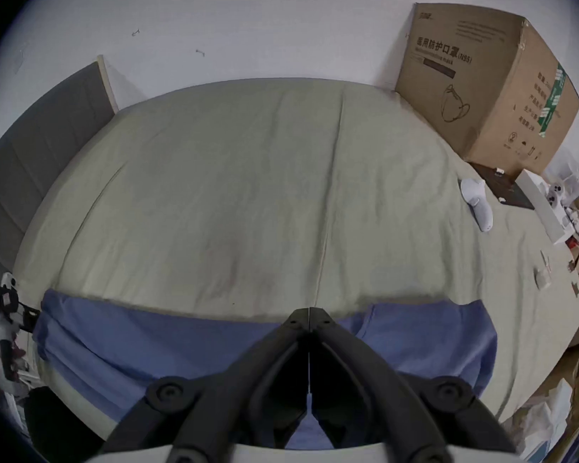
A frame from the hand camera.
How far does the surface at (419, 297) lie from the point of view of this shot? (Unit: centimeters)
~20.7 centimeters
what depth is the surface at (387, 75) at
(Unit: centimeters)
~68.9 centimeters
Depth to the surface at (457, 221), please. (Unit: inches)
~10.8 inches
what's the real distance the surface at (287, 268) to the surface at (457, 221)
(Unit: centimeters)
~30.7 centimeters
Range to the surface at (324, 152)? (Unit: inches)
~14.4 inches
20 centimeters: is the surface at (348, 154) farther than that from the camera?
yes
